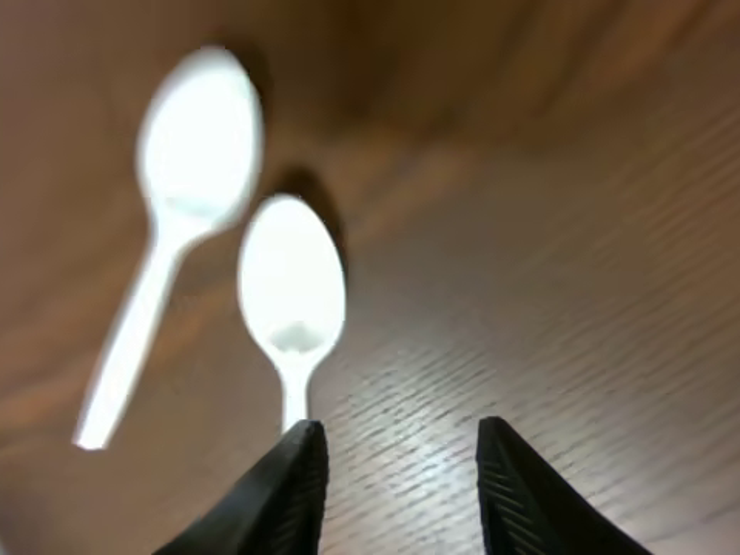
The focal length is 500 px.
How far does the white spoon at (295, 293) lie from the point of view of this shot?
18.7 cm
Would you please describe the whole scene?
Two white spoons lie on a brown surface with a wood-grain look, both on the left side of the view with their bowls pointing towards the top. The black, ridged fingers of a gripper reach in from the bottom edge, and one overlaps the handle end of the nearer spoon in the view. The right side of the surface is empty, and the image is somewhat blurry.
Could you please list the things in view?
Two white spoons, black gripper fingers, brown wooden surface
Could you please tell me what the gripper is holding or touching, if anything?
The gripper's fingers are open with nothing held between them.
If you stretched a string from the white spoon at (295, 293) straight to the spot at pixel (637, 255), how long would it be?
12.3 cm
Quick one: depth of the spot at pixel (193, 48)?
17.4 cm
